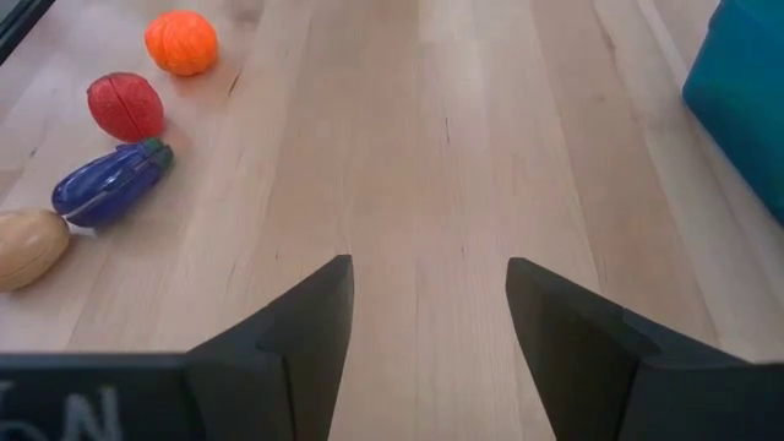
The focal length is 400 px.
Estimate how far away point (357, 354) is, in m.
0.20
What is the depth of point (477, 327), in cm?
20.0
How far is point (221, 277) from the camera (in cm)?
22.7
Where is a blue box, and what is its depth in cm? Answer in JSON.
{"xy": [733, 90], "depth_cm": 22.1}
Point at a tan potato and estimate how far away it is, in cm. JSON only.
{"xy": [33, 230], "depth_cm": 22.1}
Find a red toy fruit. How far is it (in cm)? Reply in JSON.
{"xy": [124, 99], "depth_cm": 26.2}
